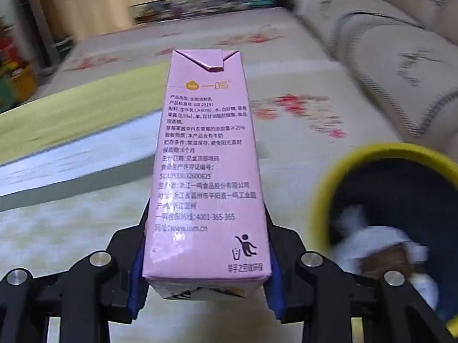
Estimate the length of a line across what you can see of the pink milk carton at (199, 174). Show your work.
Physical size ≈ 3.6 cm
Edge pixels: (153, 174), (258, 174)
Size in pixels = 258 − 153 = 105 px
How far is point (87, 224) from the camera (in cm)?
21.5
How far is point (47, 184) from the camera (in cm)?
25.2
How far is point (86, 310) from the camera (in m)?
0.053
